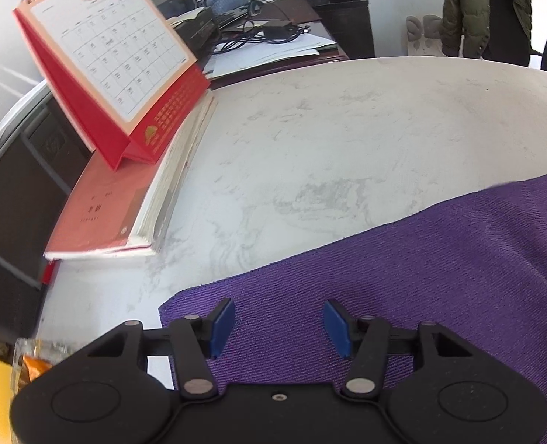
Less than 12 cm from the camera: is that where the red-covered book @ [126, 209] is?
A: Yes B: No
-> B
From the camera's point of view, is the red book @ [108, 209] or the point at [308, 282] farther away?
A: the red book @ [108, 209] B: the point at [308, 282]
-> A
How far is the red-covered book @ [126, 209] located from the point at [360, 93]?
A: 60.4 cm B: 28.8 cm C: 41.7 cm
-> B
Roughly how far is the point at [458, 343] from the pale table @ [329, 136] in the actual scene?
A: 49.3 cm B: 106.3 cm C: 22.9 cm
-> C
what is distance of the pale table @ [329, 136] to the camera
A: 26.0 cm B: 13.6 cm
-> A
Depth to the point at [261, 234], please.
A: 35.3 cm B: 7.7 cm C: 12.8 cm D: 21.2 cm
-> D
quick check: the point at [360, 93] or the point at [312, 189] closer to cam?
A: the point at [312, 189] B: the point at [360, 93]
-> A
